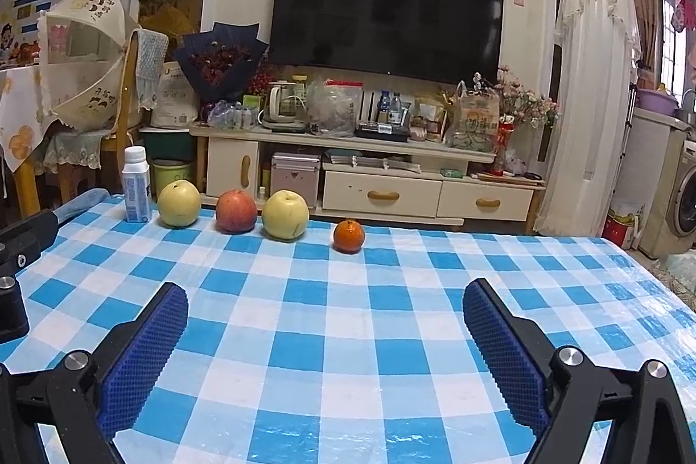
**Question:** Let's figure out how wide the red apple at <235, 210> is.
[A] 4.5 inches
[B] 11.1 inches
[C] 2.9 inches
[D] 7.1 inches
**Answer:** [C]

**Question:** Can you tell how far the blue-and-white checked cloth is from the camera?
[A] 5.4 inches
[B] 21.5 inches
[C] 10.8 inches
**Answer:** [C]

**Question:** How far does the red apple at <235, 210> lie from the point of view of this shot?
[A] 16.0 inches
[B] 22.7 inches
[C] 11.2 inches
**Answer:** [B]

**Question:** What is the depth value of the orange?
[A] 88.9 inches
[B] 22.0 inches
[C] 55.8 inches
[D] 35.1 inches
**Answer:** [B]

